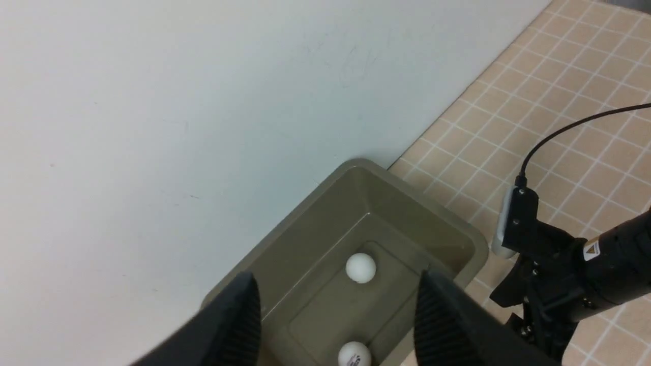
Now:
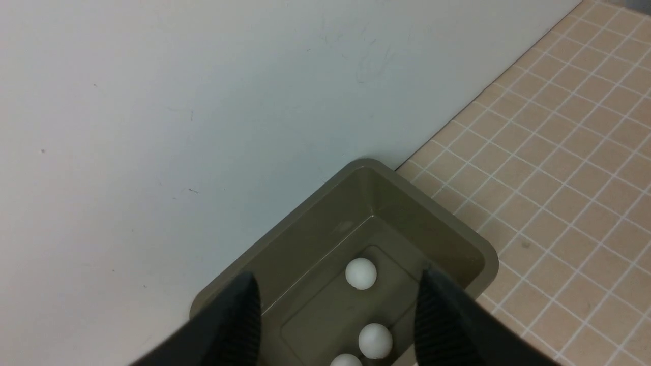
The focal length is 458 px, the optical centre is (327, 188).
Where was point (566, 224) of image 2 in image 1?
[554, 210]
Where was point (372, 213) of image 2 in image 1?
[368, 211]
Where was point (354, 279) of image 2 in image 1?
[354, 274]
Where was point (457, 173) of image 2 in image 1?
[447, 167]
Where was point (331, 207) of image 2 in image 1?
[328, 207]
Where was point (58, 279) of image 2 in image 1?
[75, 287]
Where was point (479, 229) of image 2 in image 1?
[470, 219]
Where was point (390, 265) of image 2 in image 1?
[388, 259]
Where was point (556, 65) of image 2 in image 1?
[535, 59]
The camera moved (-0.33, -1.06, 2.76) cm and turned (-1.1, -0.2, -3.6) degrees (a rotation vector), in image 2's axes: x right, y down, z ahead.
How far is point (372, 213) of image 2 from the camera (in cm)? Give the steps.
Match in image 1: (368, 211)
Lens distortion: small
With the camera's turn undone = (368, 211) rotated by (1.1, 0.2, 3.6) degrees = (368, 205)
Disparity in y = 205 - 213 = -8 px, too small to triangulate
Estimated depth ≈ 64.1 cm
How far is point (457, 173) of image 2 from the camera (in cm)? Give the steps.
Match in image 1: (447, 167)
Lens distortion: small
With the camera's turn undone = (447, 167) rotated by (1.1, 0.2, 3.6) degrees = (450, 166)
Disparity in x = 450 - 457 = -7 px, too small to triangulate
Estimated depth ≈ 67.6 cm
